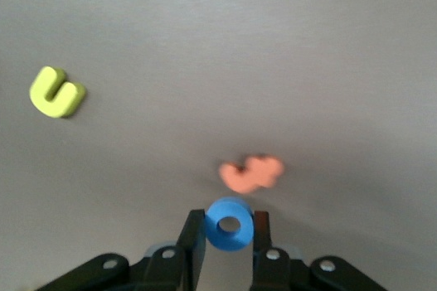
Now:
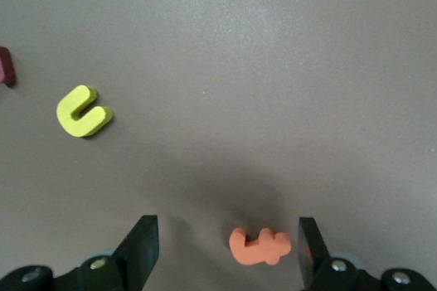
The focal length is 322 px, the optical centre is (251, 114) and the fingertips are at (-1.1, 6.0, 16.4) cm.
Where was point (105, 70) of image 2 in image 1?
[65, 48]
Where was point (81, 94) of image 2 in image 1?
[49, 76]
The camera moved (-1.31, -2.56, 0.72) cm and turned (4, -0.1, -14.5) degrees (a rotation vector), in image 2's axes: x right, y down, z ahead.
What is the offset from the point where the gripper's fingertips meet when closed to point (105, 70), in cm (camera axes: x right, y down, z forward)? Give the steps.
Match in image 1: (65, 48)
Lens distortion: small
With the camera's turn undone = (65, 48) rotated by (-4, 0.1, 14.5) degrees = (88, 28)
Shift in y = 28 − 70 = -42 px
Pixels from centre = 28 − 114 = -86 px
Depth = (focal length × move down − pixels from centre × move ahead) / shift = (322 × (-2.56) − (-86) × 0.72) / (-42) = (-824.32 − (-61.92)) / (-42) = -762.4 / (-42) = 18.2 cm
Right of the camera = (x − centre x) × depth / focal length = (105 − 251) × 18.2 / 322 = -8.3 cm
Down from the camera = (y − centre y) × depth / focal length = (70 − 114) × 18.2 / 322 = -2.5 cm
Offset = (right, down, depth) − fingertips = (-8.3, -2.5, 18.2) − (-1.1, 6.0, 16.4) = (-7.2, -8.5, 1.8) cm
If I closed now, would that point be between the fingertips? no
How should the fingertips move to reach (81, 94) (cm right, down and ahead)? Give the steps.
Match in image 1: (49, 76)
Lens distortion: small
With the camera's turn undone = (49, 76) rotated by (-4, 0.1, 14.5) degrees = (65, 50)
Shift in y = 50 − 94 = -44 px
Pixels from centre = 50 − 114 = -64 px
Depth = (focal length × move down − pixels from centre × move ahead) / shift = (322 × (-2.56) − (-64) × 0.72) / (-44) = (-824.32 − (-46.08)) / (-44) = -778.24 / (-44) = 17.7 cm
Right of the camera = (x − centre x) × depth / focal length = (81 − 251) × 17.7 / 322 = -9.3 cm
Down from the camera = (y − centre y) × depth / focal length = (94 − 114) × 17.7 / 322 = -1.1 cm
Offset = (right, down, depth) − fingertips = (-9.3, -1.1, 17.7) − (-1.1, 6.0, 16.4) = (-8.2, -7.1, 1.3) cm
If I closed now, would that point be between the fingertips? no
